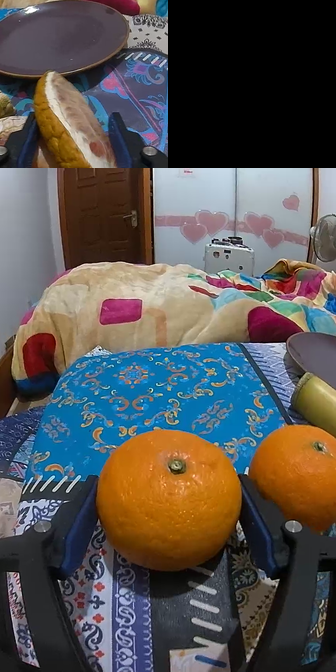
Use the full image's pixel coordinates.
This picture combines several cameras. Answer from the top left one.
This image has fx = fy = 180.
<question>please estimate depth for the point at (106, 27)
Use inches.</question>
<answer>about 8.8 in</answer>
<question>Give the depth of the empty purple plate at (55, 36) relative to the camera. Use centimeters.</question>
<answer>about 22.8 cm</answer>
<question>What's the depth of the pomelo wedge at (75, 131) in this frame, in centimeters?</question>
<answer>about 8.7 cm</answer>
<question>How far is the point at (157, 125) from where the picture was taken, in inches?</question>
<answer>about 5.4 in</answer>
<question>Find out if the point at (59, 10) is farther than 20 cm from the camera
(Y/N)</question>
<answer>Y</answer>
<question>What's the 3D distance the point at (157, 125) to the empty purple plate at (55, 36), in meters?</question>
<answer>about 0.166 m</answer>
